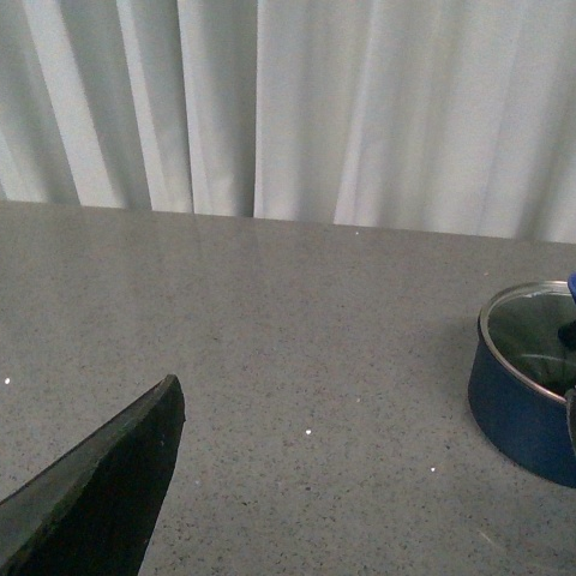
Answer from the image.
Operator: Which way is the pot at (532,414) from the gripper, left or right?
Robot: Right, as far as I can tell.
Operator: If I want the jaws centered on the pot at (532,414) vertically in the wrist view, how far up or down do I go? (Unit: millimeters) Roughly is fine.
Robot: Just 173 mm down.
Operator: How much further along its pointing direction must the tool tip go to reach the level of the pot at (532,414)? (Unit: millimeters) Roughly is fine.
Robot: Around 173 mm to go.
